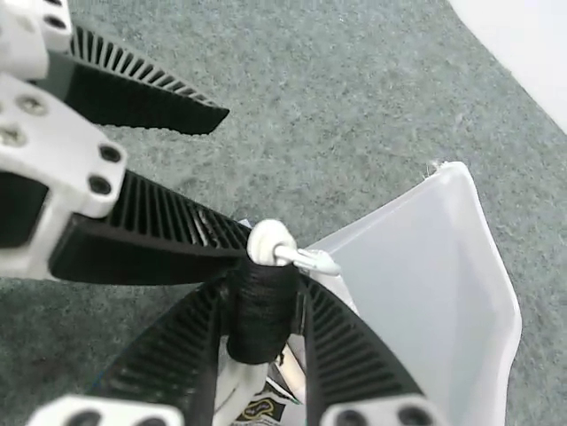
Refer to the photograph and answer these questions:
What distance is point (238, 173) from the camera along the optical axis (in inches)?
11.82

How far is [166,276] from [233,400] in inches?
1.90

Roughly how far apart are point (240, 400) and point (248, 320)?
0.031 metres

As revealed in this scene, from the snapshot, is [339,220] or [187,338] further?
[339,220]

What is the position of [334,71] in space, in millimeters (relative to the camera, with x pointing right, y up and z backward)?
(40, 132, -371)

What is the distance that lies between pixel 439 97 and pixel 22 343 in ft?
1.270

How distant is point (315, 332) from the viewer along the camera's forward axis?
0.344ft

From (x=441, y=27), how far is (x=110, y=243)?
17.68 inches

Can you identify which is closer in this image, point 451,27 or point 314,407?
point 314,407

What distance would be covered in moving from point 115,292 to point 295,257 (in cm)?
16.3

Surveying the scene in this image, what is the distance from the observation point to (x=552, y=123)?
0.419 metres

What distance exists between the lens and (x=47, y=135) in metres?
0.093

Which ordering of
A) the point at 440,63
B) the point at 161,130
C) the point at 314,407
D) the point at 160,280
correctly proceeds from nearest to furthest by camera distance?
the point at 314,407
the point at 160,280
the point at 161,130
the point at 440,63

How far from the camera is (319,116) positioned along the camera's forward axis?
34.6 cm

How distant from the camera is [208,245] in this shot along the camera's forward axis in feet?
0.407

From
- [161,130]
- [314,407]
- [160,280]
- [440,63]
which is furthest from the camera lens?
[440,63]

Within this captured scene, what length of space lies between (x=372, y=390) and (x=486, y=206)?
0.321m

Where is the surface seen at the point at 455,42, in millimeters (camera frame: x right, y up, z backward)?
(177, 184, -431)

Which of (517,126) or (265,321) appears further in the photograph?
(517,126)

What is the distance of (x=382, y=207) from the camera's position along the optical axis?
32.6 cm

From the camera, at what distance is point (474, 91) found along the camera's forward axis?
408 mm

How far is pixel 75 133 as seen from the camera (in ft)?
0.326

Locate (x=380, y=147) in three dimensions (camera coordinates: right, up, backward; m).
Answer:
(0.078, 0.058, -0.350)
